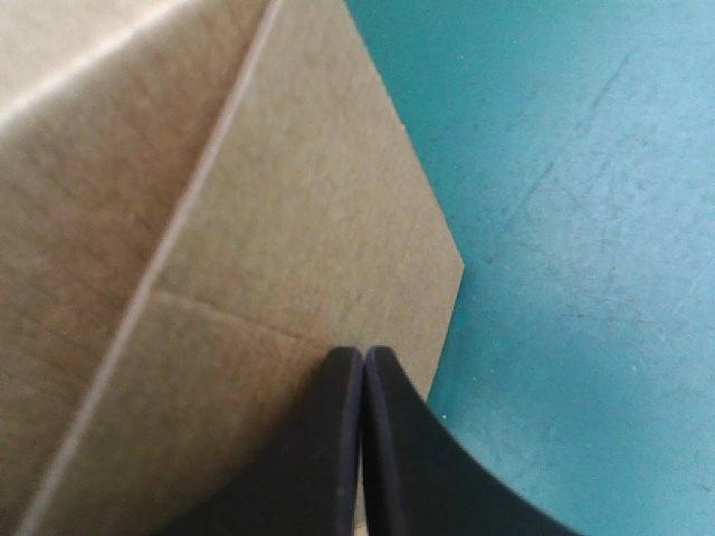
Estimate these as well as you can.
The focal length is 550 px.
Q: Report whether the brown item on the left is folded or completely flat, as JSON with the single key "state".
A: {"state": "folded"}
Q: At what distance from the camera does the spot at (x=318, y=332) appear in centimetres? Leave out the unit.
A: 11.4
Q: Can you tell how far the spot at pixel (x=223, y=245) is from the camera in centimetres? Leave out the unit.
A: 8.0
Q: Relative to the camera, is the spot at (x=24, y=395) farther off than the spot at (x=260, y=407)? (yes/no)
A: No
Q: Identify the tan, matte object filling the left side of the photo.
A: It is a piece of cardboard, apparently part of a cardboard box.
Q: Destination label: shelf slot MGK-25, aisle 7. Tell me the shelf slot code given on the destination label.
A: MGK-25
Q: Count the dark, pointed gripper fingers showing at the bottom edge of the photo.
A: Two fingers
Q: farther from camera: the spot at (x=88, y=468) or the spot at (x=453, y=50)?
A: spot at (x=453, y=50)
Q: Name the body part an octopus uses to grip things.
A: An octopus grips things with the suckers on its arms.
